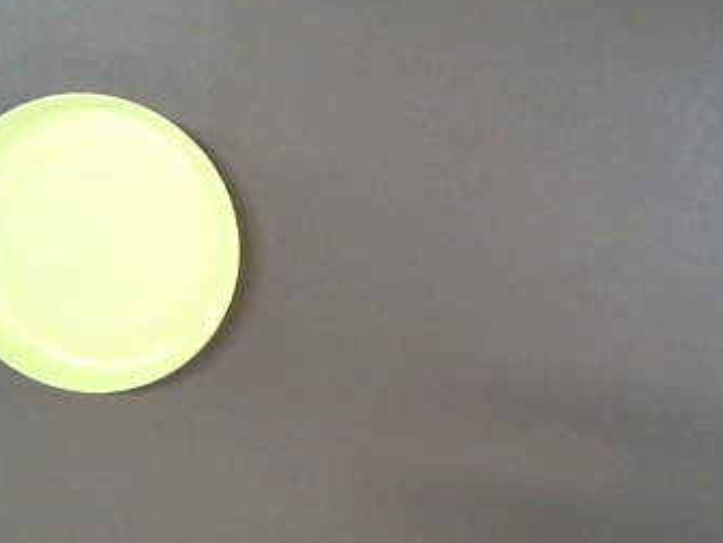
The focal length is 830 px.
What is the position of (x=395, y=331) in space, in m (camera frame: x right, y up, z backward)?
(0.022, -0.039, -0.531)

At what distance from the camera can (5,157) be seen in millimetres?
509

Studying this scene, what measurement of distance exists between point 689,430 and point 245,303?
11.91 inches

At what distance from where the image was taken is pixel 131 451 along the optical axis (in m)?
0.54

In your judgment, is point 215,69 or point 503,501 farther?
point 503,501

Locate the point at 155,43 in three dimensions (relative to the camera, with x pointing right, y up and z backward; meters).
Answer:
(-0.124, 0.137, -0.509)

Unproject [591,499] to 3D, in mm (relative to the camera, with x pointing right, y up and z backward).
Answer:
(153, -152, -546)

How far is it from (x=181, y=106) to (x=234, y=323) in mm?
138

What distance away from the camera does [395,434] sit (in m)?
0.54

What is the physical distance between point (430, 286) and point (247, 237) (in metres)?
0.12

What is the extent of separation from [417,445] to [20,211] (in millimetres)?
291

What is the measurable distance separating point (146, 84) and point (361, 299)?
186 millimetres

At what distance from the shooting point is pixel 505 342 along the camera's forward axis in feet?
1.75

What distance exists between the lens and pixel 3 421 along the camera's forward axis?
0.53 m

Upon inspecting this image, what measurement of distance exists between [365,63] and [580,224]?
16.7cm

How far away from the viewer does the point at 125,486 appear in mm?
539

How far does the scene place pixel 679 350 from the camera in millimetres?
536

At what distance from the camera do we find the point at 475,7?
1.674 ft

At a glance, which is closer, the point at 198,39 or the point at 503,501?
the point at 198,39

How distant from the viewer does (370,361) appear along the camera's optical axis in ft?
1.75
